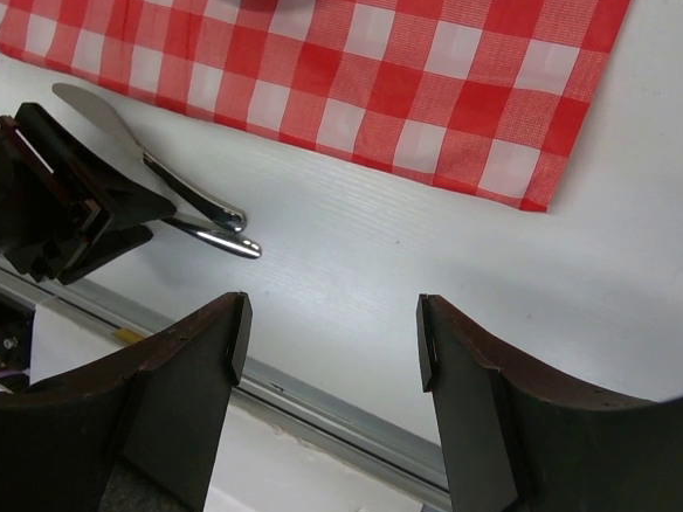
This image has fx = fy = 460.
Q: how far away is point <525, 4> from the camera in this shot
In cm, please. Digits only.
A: 26.2
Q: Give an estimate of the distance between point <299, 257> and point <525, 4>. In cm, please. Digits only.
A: 22.4
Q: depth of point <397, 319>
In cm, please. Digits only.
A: 33.4
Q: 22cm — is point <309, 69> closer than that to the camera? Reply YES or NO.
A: NO
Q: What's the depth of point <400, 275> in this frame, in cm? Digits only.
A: 32.7
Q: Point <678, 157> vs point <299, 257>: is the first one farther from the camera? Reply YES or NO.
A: NO
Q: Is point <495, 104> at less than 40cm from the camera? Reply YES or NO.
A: YES
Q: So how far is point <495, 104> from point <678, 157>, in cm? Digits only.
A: 10.7
